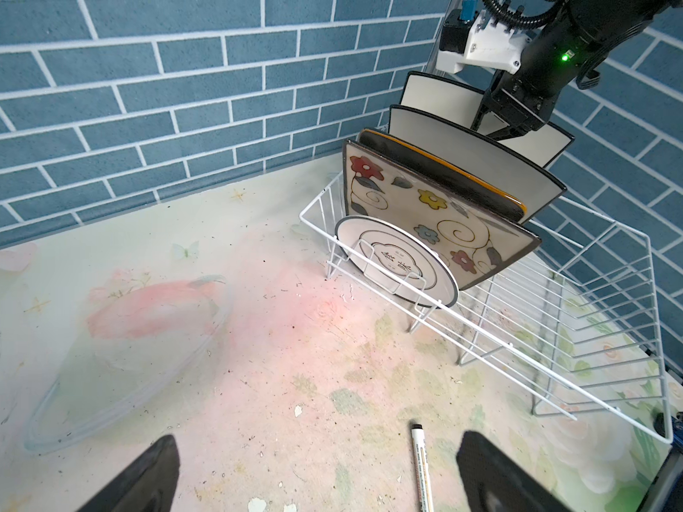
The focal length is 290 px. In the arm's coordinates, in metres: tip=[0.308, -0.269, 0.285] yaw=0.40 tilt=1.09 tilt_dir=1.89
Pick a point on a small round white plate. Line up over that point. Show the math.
Small round white plate: at (392, 248)
Where the gripper would land: (277, 484)
Error right in the image ≈ 0.126 m
Error up in the image ≈ 0.230 m
Image right, in the arm's axes = (cos(yaw), sin(yaw)) = (cos(0.40), sin(0.40)) = (0.921, 0.389)
Image up, in the arm's axes = (-sin(yaw), cos(yaw)) = (-0.389, 0.921)
Move = error right × image right + error up × image up = 0.126 × (0.921, 0.389) + 0.230 × (-0.389, 0.921) = (0.027, 0.261) m
Goal = tip + move = (0.308, -0.269) + (0.027, 0.261) = (0.335, -0.008) m
Distance to move = √(0.027² + 0.261²) = 0.262 m
Lined up before the move (within 0.02 m)? 0.262 ≥ 0.02, so no
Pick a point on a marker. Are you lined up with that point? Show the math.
Marker: at (418, 436)
Where the gripper would land: (277, 484)
Error right in the image ≈ 0.168 m
Error up in the image ≈ 0.044 m
Image right, in the arm's axes = (cos(yaw), sin(yaw)) = (cos(0.40), sin(0.40)) = (0.921, 0.389)
Image up, in the arm's axes = (-sin(yaw), cos(yaw)) = (-0.389, 0.921)
Move = error right × image right + error up × image up = 0.168 × (0.921, 0.389) + 0.044 × (-0.389, 0.921) = (0.138, 0.106) m
Goal = tip + move = (0.308, -0.269) + (0.138, 0.106) = (0.446, -0.163) m
Distance to move = √(0.138² + 0.106²) = 0.174 m
Lined up (within 0.02 m)? 0.174 ≥ 0.02, so no
